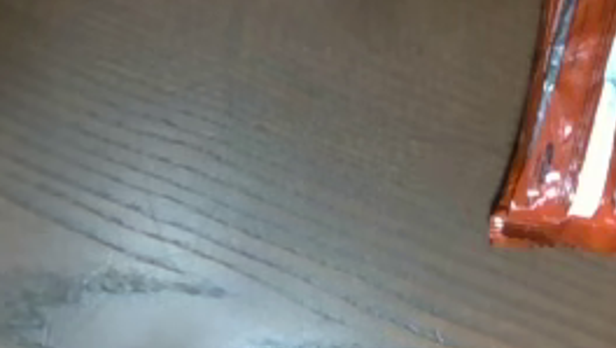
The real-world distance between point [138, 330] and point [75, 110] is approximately 9cm.
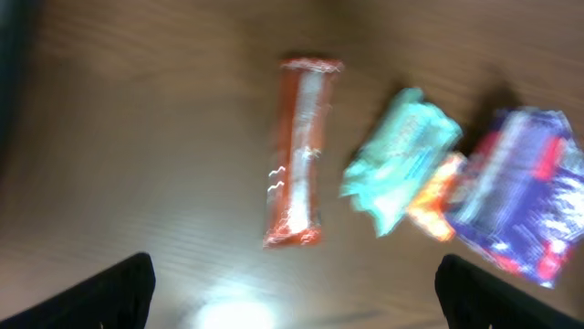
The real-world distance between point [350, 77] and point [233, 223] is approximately 18cm.
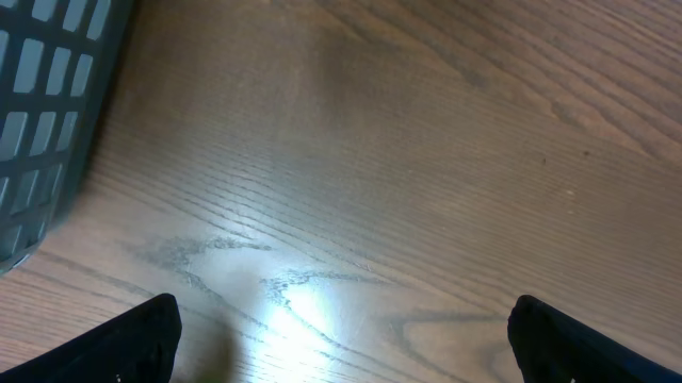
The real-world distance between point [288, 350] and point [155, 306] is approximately 25cm.
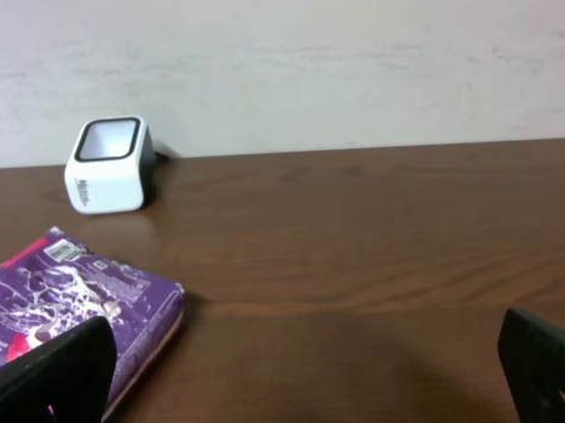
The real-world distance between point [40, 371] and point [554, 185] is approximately 57cm.
